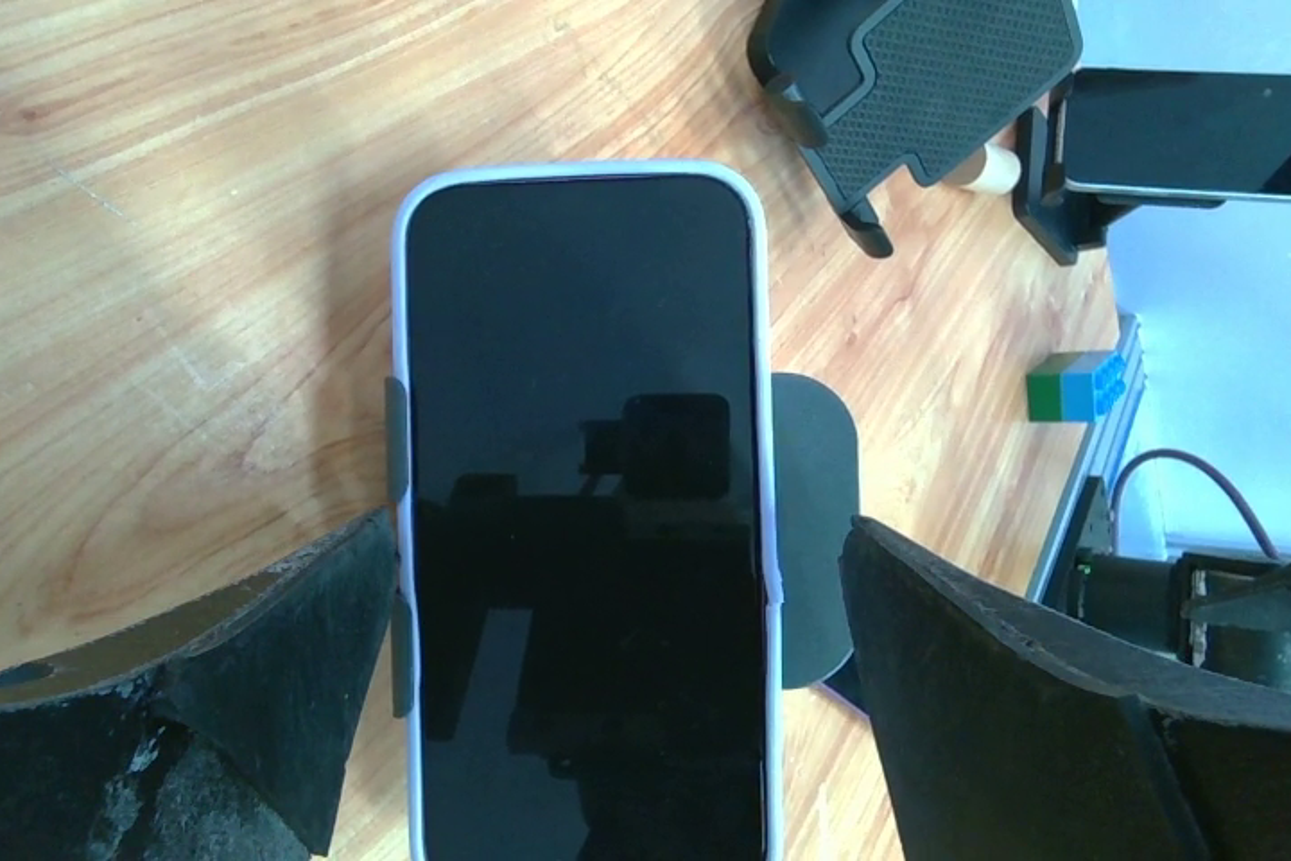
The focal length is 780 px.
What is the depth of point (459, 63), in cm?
18.5
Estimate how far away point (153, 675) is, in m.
0.073
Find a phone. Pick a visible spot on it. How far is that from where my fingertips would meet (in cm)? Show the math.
Where the fingertips would meet: at (618, 529), depth: about 14.9 cm
Phone: at (1200, 135), depth: about 42.3 cm
Forward = object depth - fingertip depth = 42.3 - 14.9 = 27.4 cm
Right of the fingertips: about 31.9 cm
Down from the fingertips: about -18.5 cm
Distance = sqrt(forward^2 + right^2 + down^2) = sqrt(27.4^2 + 31.9^2 + (-18.5)^2) = 45.9 cm
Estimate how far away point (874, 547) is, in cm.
13.2
